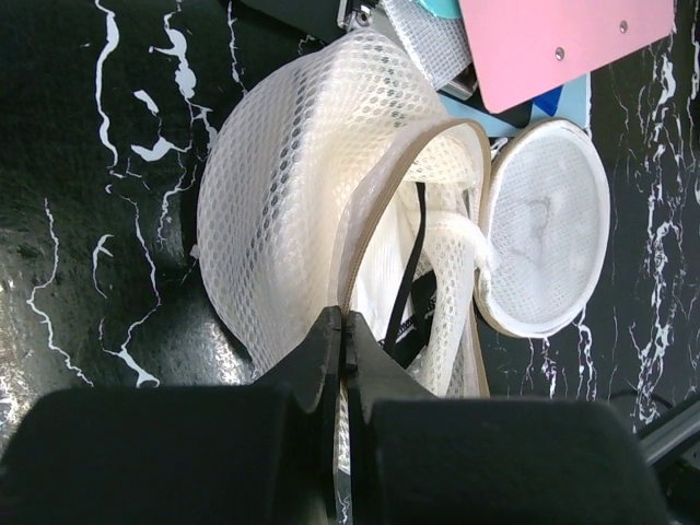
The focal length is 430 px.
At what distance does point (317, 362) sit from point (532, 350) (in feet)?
0.94

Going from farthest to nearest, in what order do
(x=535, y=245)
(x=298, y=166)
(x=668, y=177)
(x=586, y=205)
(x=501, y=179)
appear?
1. (x=668, y=177)
2. (x=586, y=205)
3. (x=535, y=245)
4. (x=501, y=179)
5. (x=298, y=166)

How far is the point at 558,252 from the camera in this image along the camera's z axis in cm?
33.2

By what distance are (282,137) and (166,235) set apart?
7.4cm

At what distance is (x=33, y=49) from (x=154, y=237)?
0.08 meters

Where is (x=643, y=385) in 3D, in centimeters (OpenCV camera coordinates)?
(30.2, 12.3, 43.6)

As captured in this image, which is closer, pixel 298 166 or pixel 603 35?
pixel 298 166

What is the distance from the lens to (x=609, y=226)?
0.37 m

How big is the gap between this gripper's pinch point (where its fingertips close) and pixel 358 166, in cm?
7.2

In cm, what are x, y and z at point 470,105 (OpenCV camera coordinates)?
(7.6, -10.2, 27.0)

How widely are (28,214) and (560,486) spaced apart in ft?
0.66

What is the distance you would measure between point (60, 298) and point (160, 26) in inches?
4.83

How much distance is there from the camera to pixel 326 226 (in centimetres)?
16.7

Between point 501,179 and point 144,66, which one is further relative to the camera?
point 501,179

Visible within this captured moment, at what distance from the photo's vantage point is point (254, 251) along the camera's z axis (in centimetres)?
16.3

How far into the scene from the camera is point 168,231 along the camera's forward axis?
0.634 feet

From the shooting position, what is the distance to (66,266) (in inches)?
6.89

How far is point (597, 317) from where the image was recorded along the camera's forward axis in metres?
0.38

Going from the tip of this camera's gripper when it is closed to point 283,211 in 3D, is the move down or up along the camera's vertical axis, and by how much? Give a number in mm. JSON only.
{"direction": "up", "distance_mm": 39}

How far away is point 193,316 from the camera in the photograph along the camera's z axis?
203 mm

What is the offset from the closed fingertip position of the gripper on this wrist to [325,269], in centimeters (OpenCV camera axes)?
(-0.8, -1.8, 1.3)

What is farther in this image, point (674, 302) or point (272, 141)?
point (674, 302)

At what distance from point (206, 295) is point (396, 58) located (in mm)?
137

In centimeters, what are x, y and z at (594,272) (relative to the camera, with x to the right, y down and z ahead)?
(19.4, 0.5, 33.8)

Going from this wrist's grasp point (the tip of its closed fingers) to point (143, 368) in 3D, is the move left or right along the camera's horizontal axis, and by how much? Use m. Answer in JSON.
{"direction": "left", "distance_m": 0.094}

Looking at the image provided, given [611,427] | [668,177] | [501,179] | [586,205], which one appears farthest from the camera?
[668,177]

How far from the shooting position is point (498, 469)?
0.03 m
